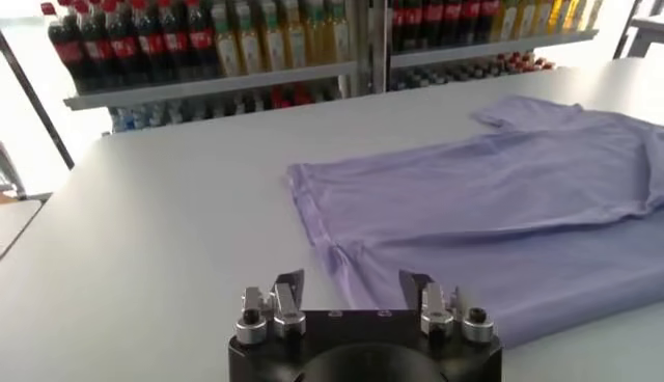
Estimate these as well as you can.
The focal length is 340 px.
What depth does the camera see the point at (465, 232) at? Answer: about 34.8 cm
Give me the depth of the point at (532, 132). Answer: about 51.5 cm
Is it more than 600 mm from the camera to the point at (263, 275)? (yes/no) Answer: no
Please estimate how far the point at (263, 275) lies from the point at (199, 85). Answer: about 90.4 cm
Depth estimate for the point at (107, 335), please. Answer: about 28.0 cm
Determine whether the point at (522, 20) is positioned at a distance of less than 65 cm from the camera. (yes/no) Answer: no
